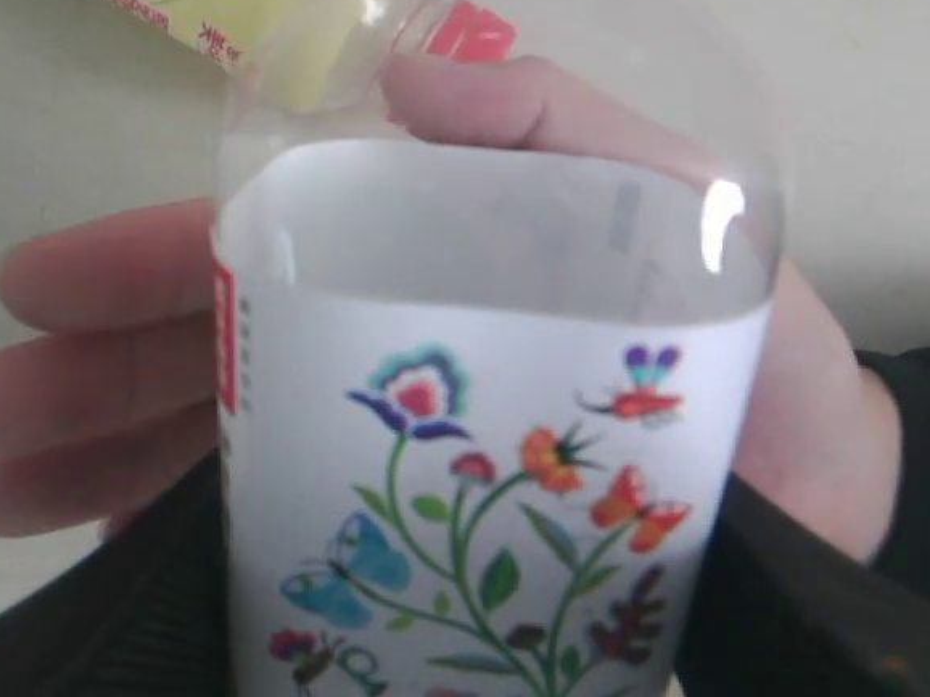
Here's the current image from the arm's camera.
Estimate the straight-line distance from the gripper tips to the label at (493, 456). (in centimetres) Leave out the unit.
5.2

